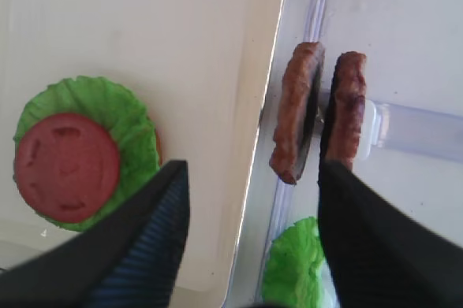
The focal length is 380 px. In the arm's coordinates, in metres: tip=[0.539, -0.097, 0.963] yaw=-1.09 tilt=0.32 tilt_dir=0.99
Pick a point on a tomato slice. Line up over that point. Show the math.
Tomato slice: at (67, 156)
Spot straight below the gripper: (278, 136)
Offset right in the image ~ -0.164 m
Offset up in the image ~ -0.031 m
Image right, in the arm's axes = (cos(yaw), sin(yaw)) = (cos(-1.09), sin(-1.09)) = (0.462, -0.887)
Image up, in the arm's axes = (-sin(yaw), cos(yaw)) = (0.887, 0.462)
Move = offset right * image right + offset up * image up = -0.164 * (0.462, -0.887) + (-0.031) * (0.887, 0.462) = (-0.103, 0.131) m
Target = tip + move = (0.539, -0.097) + (-0.103, 0.131) = (0.436, 0.034) m
Length of the move = sqrt((-0.103)**2 + 0.131**2) = 0.167 m
Lined up before the move (within 0.02 m)? 0.167 >= 0.02, so no
